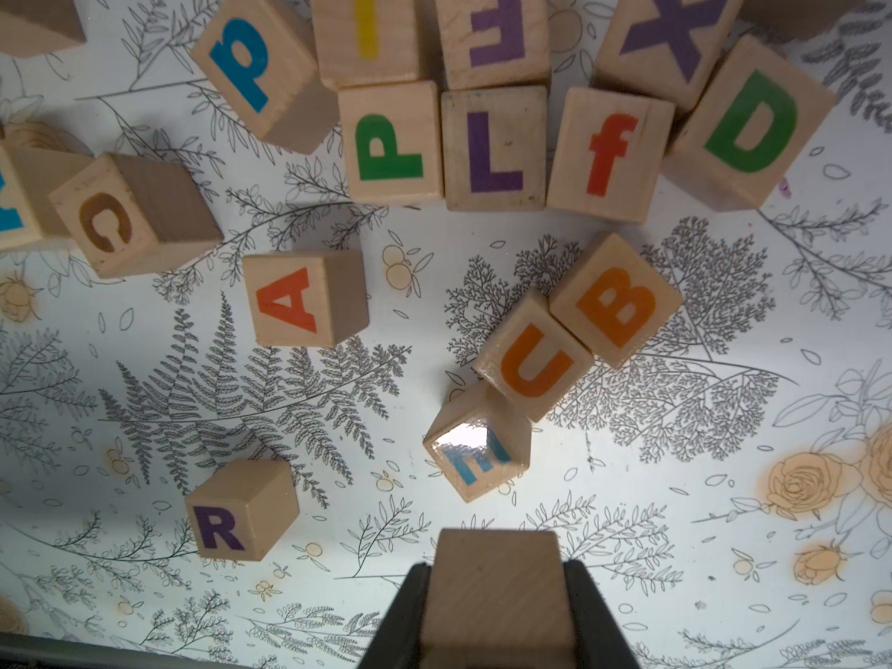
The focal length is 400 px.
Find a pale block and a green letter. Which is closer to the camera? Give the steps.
Pale block: pixel (495, 634), depth ≈ 7.1 cm
Green letter: pixel (760, 92), depth ≈ 10.3 cm
Comparison: 7.1 < 10.3
Closer: pale block
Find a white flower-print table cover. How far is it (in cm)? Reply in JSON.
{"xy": [795, 486], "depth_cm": 16.3}
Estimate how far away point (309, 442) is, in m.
0.185
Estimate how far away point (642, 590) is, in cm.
18.6
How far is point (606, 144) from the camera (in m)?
0.110
